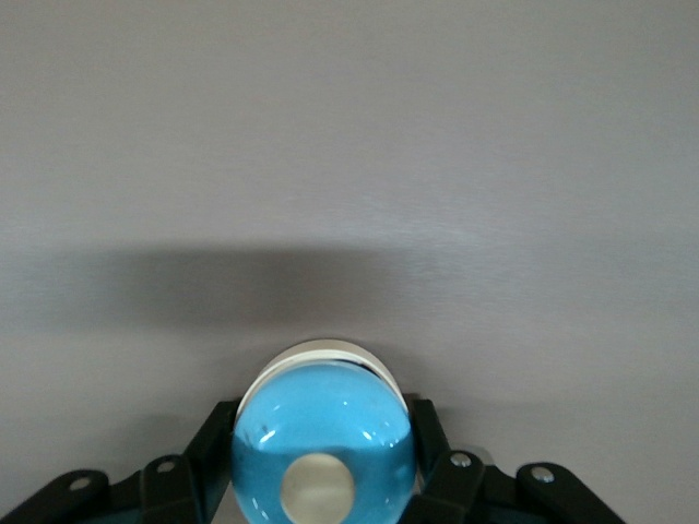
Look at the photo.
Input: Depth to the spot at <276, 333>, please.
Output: That's 6.1 in.
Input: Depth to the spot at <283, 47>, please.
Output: That's 6.2 in.
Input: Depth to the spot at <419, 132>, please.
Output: That's 6.2 in.
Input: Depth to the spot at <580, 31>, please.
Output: That's 6.2 in.
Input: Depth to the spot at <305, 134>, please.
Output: That's 6.2 in.
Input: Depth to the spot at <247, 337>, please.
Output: That's 6.1 in.
